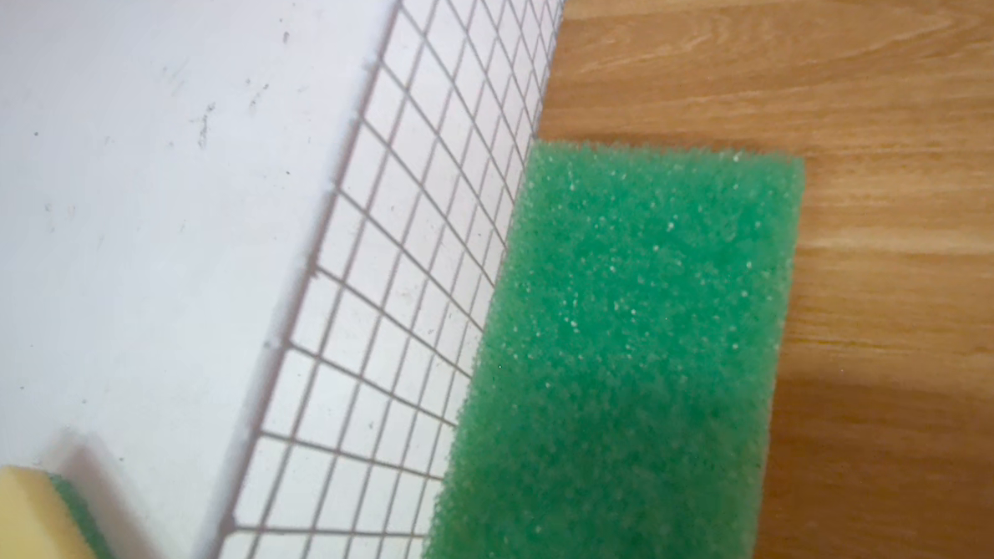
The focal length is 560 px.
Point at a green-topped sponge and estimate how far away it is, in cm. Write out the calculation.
Location: (608, 423)
Edges: (462, 409), (767, 453)
Size in pixels = sqrt((767 - 462)^2 + (453 - 409)^2) = 308 px
Physical size ≈ 6.6 cm
Distance = focal length * physical size / size in pixels = 560 * 6.6 / 308 = 12.0 cm
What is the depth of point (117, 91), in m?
0.28
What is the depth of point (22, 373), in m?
0.23
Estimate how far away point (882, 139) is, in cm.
14.6
